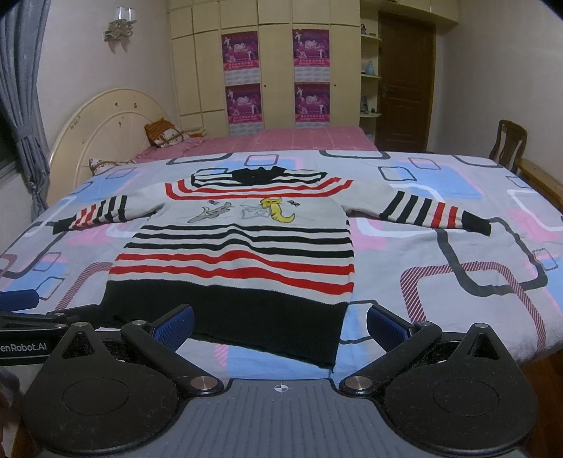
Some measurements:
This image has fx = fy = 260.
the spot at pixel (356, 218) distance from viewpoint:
0.460 m
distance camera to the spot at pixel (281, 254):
0.381 m
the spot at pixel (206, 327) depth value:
0.275 m
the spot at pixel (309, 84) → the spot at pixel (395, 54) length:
1.330 m
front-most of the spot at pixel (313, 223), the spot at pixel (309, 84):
The spot at pixel (313, 223)
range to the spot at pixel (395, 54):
2.459 m
